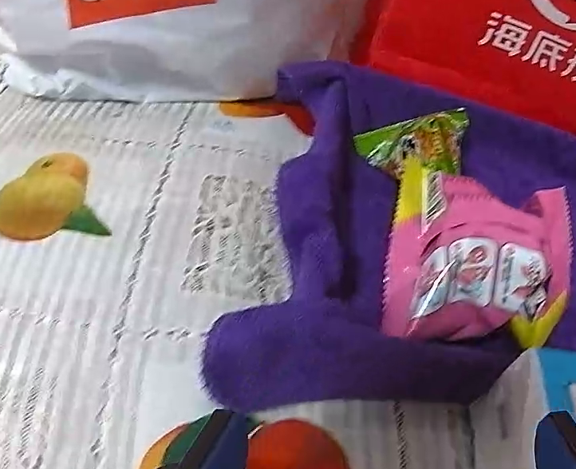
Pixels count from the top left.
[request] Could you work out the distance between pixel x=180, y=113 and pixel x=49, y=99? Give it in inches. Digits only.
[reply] 3.9
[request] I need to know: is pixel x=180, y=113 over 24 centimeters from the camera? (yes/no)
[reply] yes
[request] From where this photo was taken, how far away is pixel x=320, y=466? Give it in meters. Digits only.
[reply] 0.175
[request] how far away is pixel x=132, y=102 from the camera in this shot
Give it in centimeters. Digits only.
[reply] 31.2
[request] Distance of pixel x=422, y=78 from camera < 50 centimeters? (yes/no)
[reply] yes
